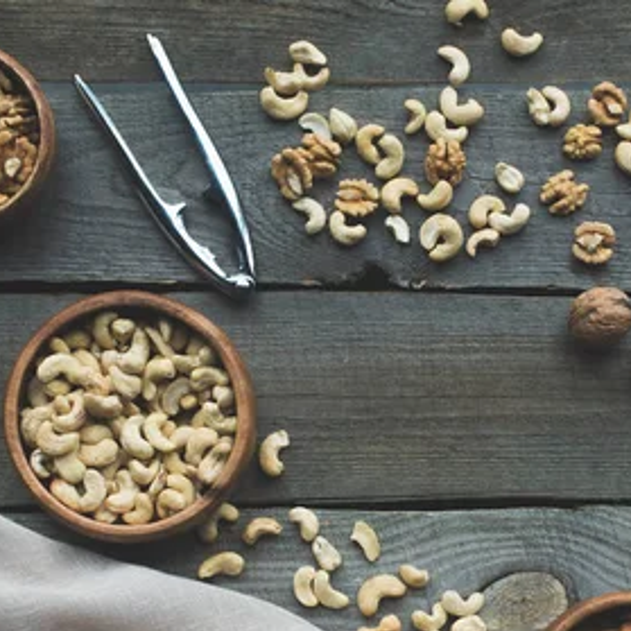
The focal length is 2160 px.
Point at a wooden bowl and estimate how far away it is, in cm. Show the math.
Location: (132, 310)
Endpoints: (19, 353), (243, 471)
Size in the image = √((243 − 19)² + (471 − 353)²) = 253 px
Actual size ≈ 13.9 cm
Depth = focal length × actual size ÷ size in the image = 2160 × 13.9 ÷ 253 = 118.7 cm
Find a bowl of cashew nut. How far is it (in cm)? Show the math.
Location: (130, 417)
Endpoints: (14, 365), (245, 467)
Size in the image = √((245 − 14)² + (467 − 365)²) = 253 px
Actual size ≈ 13.9 cm
Depth = focal length × actual size ÷ size in the image = 2160 × 13.9 ÷ 253 = 118.7 cm
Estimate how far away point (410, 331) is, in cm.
124.5
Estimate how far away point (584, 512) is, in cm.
124.5
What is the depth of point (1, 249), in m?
1.23
